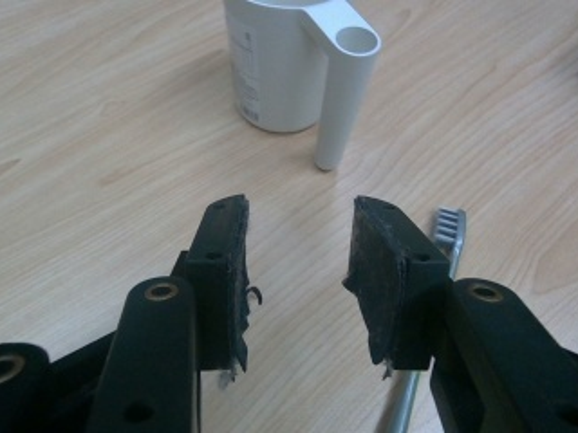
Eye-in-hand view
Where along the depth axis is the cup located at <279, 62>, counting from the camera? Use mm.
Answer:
Depth: 224 millimetres.
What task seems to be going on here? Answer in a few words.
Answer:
Robot gripper picking up tabletop items
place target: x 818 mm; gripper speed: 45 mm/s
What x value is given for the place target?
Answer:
The place target's x value is 818 mm.
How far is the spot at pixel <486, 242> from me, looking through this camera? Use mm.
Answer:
It's 249 millimetres away.
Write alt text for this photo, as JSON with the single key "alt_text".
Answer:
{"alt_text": "Two dark gripper fingers with worn pads above a light wood-grain surface, with a pale cup and a toothbrush nearby."}
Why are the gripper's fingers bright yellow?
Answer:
The gripper's fingers aren't bright yellow; they are dark, nearly black.
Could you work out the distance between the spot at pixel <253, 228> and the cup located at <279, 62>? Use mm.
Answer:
Just about 99 millimetres.
